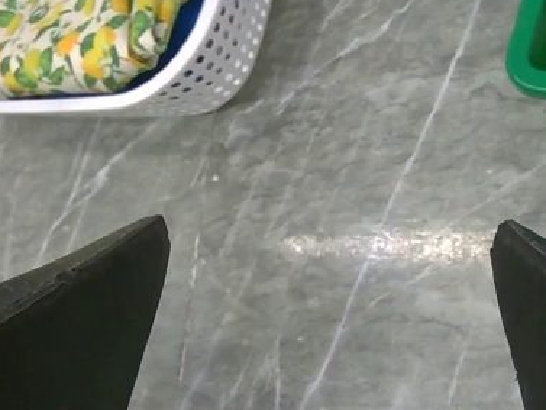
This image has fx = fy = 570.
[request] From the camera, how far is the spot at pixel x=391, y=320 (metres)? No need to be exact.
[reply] 0.34 m.
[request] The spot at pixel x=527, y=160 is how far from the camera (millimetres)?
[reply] 311 mm.
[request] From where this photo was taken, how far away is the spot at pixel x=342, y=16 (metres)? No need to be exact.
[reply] 0.40 m.
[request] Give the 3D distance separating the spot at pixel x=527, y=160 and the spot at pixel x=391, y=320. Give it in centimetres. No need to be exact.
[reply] 12 cm.
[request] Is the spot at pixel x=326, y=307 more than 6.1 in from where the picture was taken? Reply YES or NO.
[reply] YES.
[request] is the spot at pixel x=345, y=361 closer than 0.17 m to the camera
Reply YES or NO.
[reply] NO.
